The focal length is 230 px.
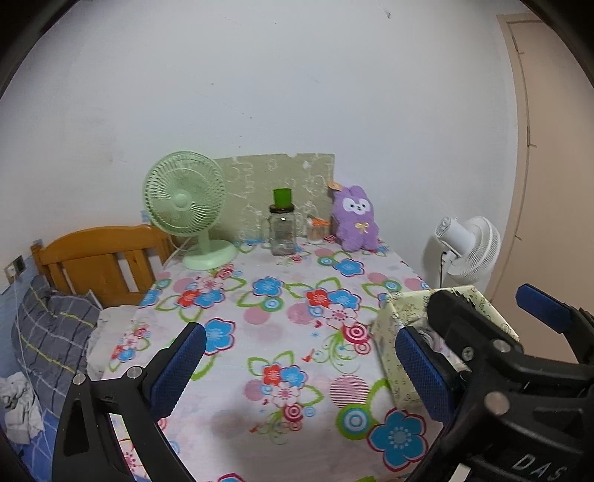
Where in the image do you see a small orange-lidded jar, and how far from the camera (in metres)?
[317, 230], 0.704 metres

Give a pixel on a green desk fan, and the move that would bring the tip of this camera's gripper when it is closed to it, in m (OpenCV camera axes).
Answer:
(185, 207), offset (-0.260, -0.153, 0.337)

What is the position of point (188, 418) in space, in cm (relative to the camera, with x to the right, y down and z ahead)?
(-15.5, 22.1, 23.3)

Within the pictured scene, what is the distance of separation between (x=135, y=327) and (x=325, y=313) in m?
0.403

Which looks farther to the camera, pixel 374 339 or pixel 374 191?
pixel 374 191

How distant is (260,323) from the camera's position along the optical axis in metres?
0.417

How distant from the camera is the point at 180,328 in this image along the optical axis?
39.2 centimetres

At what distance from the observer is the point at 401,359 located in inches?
3.83

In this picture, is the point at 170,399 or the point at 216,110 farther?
the point at 216,110

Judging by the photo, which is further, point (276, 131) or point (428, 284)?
point (428, 284)

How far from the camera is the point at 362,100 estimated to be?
0.599m

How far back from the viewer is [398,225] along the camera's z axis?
82.8 cm

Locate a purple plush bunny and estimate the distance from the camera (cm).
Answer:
[354,219], 66.1 cm

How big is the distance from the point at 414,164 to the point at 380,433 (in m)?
0.835

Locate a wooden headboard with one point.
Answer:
(100, 259)

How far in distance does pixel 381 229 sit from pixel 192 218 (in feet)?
2.151

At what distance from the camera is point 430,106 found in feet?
2.020

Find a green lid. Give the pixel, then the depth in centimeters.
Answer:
[283, 198], 59.7 centimeters

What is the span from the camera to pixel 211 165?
45.6 cm

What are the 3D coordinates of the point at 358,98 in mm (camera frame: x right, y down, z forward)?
(195, -526, 595)

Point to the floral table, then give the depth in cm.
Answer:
(281, 303), 46.6 cm

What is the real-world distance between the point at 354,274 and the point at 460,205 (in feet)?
2.308

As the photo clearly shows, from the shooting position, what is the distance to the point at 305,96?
0.579 metres
